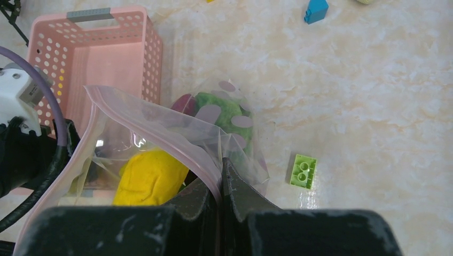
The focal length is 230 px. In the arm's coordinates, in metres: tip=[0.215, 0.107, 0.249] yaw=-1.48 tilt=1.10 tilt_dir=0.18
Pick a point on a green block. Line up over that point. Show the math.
Green block: pixel (302, 175)
Where the gripper would land: (220, 161)
Gap right in the image: about 0.086 m
Gap up in the image: about -0.004 m
Image right, in the arm's axes = (cos(yaw), sin(yaw)) = (cos(-1.48), sin(-1.48)) = (0.091, -0.996)
Image up, in the arm's axes = (-sin(yaw), cos(yaw)) = (0.996, 0.091)
Move = gap right * image right + gap up * image up = 0.086 * (0.091, -0.996) + (-0.004) * (0.996, 0.091) = (0.004, -0.086) m
Goal = tip + move = (0.215, 0.107) + (0.004, -0.086) = (0.219, 0.021) m
Length of the move = sqrt(0.004^2 + (-0.086)^2) = 0.086 m
Lined up before moving (within 0.02 m)? 0.086 >= 0.02, so no
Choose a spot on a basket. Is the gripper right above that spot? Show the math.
Basket: pixel (109, 56)
Where the gripper would land: (220, 161)
Gap right in the image: about -0.266 m
Gap up in the image: about 0.227 m
Image right, in the arm's axes = (cos(yaw), sin(yaw)) = (cos(-1.48), sin(-1.48)) = (0.091, -0.996)
Image up, in the arm's axes = (-sin(yaw), cos(yaw)) = (0.996, 0.091)
Move = gap right * image right + gap up * image up = -0.266 * (0.091, -0.996) + 0.227 * (0.996, 0.091) = (0.202, 0.286) m
Goal = tip + move = (0.215, 0.107) + (0.202, 0.286) = (0.417, 0.393) m
Length of the move = sqrt(0.202^2 + 0.286^2) = 0.350 m
Lined up (within 0.02 m)? 0.350 >= 0.02, so no
